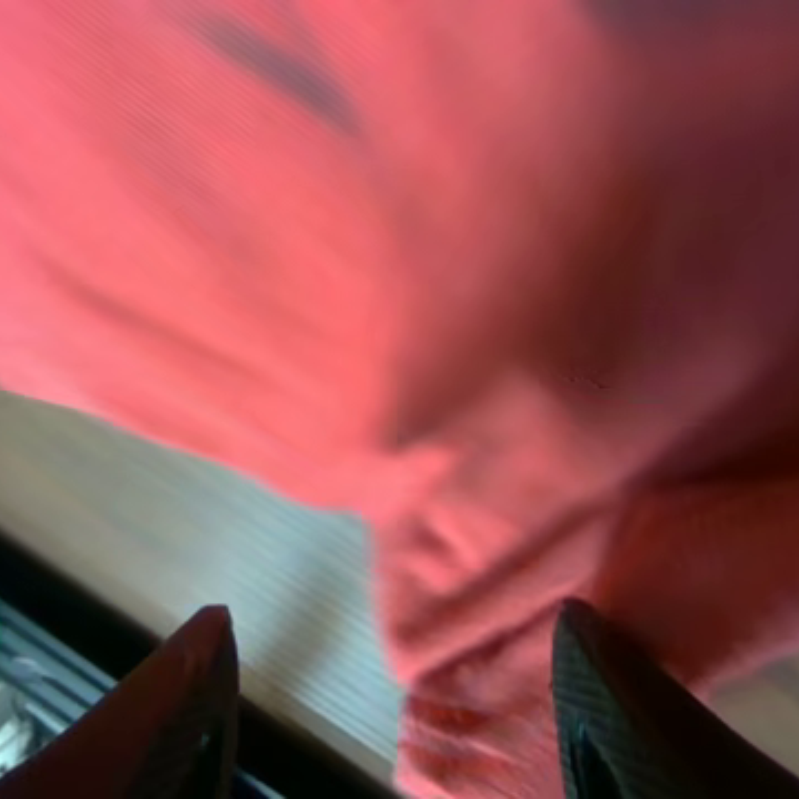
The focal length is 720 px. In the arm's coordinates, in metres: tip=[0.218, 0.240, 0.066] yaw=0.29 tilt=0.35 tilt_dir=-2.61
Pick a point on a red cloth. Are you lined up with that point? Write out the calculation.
Red cloth: at (607, 280)
Where the gripper would land: (513, 387)
Offset right in the image ~ 0.016 m
Offset up in the image ~ 0.026 m
Image right, in the arm's axes = (cos(yaw), sin(yaw)) = (cos(0.29), sin(0.29)) = (0.958, 0.286)
Image up, in the arm's axes = (-sin(yaw), cos(yaw)) = (-0.286, 0.958)
Move = offset right * image right + offset up * image up = 0.016 * (0.958, 0.286) + 0.026 * (-0.286, 0.958) = (0.008, 0.029) m
Target = tip + move = (0.218, 0.240) + (0.008, 0.029) = (0.226, 0.269) m
Distance to move = sqrt(0.008**2 + 0.029**2) = 0.030 m
Lined up (within 0.02 m)? 0.030 >= 0.02, so no
